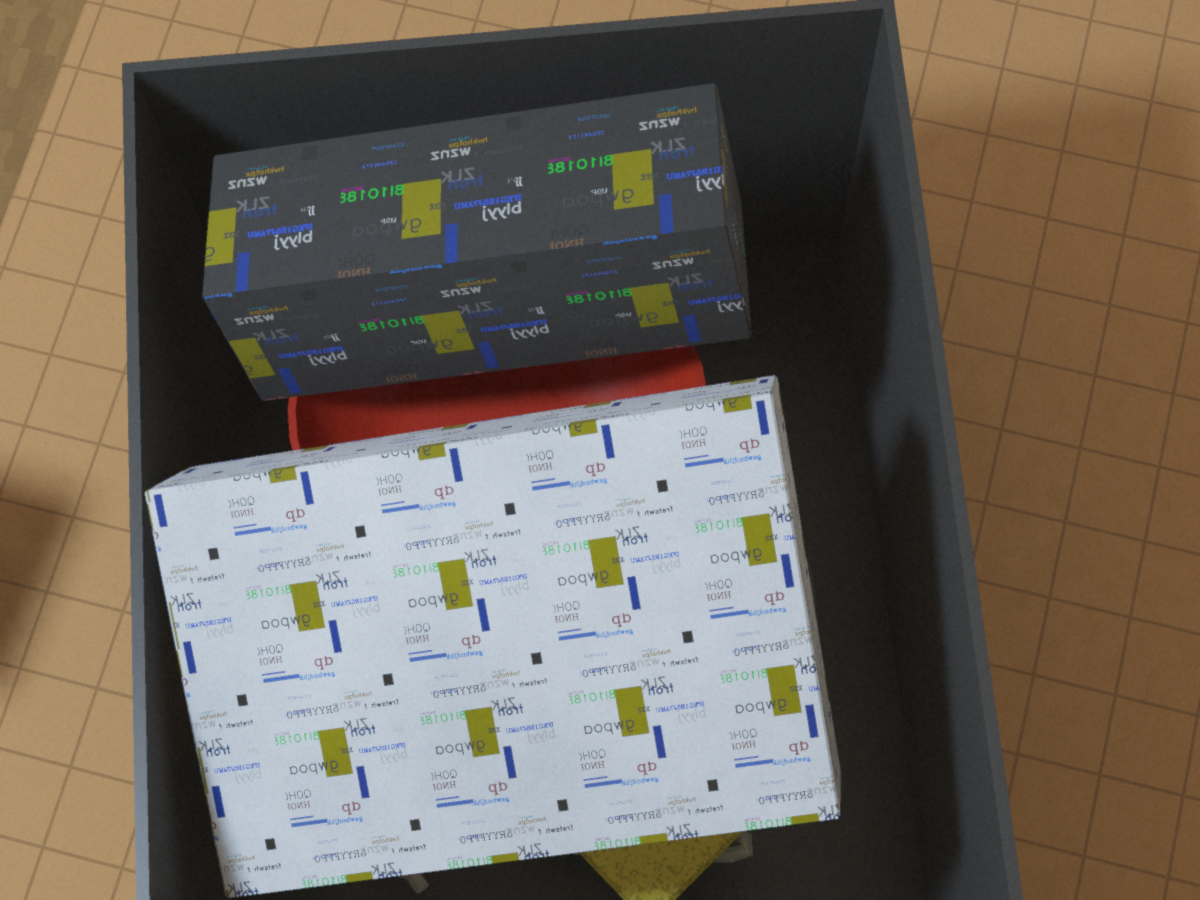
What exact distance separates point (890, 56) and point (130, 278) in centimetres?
30.1

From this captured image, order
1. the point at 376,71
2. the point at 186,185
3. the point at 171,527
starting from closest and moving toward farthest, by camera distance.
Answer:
1. the point at 171,527
2. the point at 376,71
3. the point at 186,185

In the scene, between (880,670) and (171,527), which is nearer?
(171,527)

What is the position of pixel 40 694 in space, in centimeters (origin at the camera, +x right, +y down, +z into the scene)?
(-25.3, 11.1, 102.0)

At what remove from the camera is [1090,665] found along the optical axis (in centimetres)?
101.4

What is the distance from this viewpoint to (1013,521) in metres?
1.04

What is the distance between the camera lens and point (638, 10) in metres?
1.13

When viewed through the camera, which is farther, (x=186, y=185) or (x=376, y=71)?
(x=186, y=185)

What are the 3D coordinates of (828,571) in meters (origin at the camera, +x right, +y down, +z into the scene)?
(0.104, 0.055, 1.025)

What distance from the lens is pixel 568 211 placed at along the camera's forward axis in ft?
2.71

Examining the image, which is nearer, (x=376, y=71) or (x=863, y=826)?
(x=376, y=71)

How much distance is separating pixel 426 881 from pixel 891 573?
0.24m

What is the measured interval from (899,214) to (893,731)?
249mm

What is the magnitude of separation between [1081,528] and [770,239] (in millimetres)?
199

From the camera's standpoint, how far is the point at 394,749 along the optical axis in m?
0.81

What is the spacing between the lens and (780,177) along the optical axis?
3.309 ft

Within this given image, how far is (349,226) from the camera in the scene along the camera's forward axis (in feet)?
2.76

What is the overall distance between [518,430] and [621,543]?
0.05 m

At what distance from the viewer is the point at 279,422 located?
3.460 feet

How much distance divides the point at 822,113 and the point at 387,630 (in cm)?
30.7

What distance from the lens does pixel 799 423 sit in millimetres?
1049

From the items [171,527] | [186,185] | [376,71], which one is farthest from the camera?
[186,185]

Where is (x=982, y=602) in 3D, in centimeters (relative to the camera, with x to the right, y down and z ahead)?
(17.4, 6.9, 102.5)
